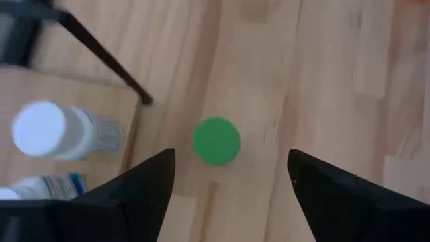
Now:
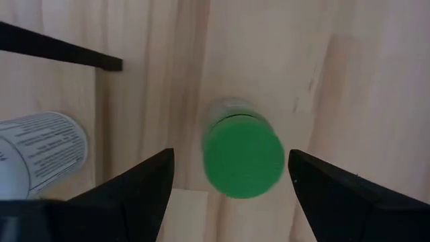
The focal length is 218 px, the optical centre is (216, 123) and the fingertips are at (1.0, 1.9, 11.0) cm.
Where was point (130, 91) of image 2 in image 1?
[153, 118]
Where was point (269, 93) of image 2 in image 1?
[246, 127]
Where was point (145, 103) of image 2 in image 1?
[161, 128]
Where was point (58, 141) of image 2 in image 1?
[112, 129]
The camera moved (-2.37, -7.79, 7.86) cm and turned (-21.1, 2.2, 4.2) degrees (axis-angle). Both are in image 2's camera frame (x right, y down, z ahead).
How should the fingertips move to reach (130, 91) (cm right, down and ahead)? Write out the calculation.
Same point in image 1: (153, 118)
Lens distortion: small
Without the rotation = (153, 118) rotated by (21.1, -2.2, -4.2) degrees = (135, 38)
Disparity in y = 38 - 91 = -53 px
Pixels from centre = 38 - 123 = -85 px
Depth = (focal length * move down - pixels from centre * move ahead) / disparity = (218 * (-7.79) - (-85) * 7.86) / (-53) = (-1698.22 - (-668.1)) / (-53) = -1030.12 / (-53) = 19.4 cm
Right of the camera = (x - centre x) * depth / focal length = (130 - 216) * 19.4 / 218 = -7.7 cm
Down from the camera = (y - centre y) * depth / focal length = (91 - 123) * 19.4 / 218 = -2.8 cm
Offset = (right, down, depth) - fingertips = (-7.7, -2.8, 19.4) - (1.0, 1.9, 11.0) = (-8.7, -4.7, 8.4) cm
Between the fingers? no
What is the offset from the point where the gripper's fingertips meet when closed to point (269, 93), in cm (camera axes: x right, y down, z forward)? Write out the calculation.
Same point in image 1: (246, 127)
Lens distortion: small
Without the rotation = (246, 127) rotated by (21.1, -2.2, -4.2) degrees = (236, 42)
Disparity in y = 42 - 93 = -51 px
Pixels from centre = 42 - 123 = -81 px
Depth = (focal length * move down - pixels from centre * move ahead) / disparity = (218 * (-7.79) - (-81) * 7.86) / (-51) = (-1698.22 - (-636.66)) / (-51) = -1061.56 / (-51) = 20.8 cm
Right of the camera = (x - centre x) * depth / focal length = (269 - 216) * 20.8 / 218 = 5.1 cm
Down from the camera = (y - centre y) * depth / focal length = (93 - 123) * 20.8 / 218 = -2.9 cm
Offset = (right, down, depth) - fingertips = (5.1, -2.9, 20.8) - (1.0, 1.9, 11.0) = (4.1, -4.8, 9.8) cm
Between the fingers? no
